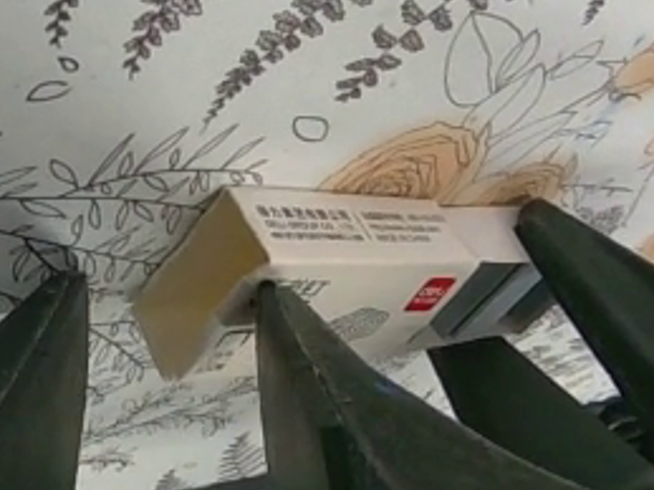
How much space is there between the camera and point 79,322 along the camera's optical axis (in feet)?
0.440

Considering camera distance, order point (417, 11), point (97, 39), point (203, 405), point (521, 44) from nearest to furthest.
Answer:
point (97, 39)
point (417, 11)
point (521, 44)
point (203, 405)

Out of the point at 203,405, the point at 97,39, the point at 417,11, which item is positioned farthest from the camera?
the point at 203,405

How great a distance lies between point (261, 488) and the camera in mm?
306

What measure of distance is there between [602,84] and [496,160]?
0.074 feet

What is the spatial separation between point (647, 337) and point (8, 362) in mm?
125

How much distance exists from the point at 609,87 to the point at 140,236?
9.3 centimetres

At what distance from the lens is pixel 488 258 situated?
7.50 inches

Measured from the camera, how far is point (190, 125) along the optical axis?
129 mm

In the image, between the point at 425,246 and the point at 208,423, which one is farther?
the point at 208,423

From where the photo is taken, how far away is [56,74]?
108mm

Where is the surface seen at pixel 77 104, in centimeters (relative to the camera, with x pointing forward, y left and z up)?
(11.4, 3.0, 1.7)

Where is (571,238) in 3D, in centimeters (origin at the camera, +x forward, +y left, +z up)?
(20.4, -4.7, 0.2)

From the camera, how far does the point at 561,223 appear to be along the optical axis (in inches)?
8.14

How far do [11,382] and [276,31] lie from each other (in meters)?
0.054

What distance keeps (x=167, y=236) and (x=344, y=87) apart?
0.035 m

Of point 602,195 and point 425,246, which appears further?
point 602,195

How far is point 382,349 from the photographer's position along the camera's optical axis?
19.4 cm

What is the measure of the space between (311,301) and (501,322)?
70 mm

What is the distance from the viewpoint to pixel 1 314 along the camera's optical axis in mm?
144

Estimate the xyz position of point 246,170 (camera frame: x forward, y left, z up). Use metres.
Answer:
(0.146, 0.012, 0.011)

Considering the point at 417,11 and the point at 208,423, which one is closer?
the point at 417,11

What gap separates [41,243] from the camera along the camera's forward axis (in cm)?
13.4
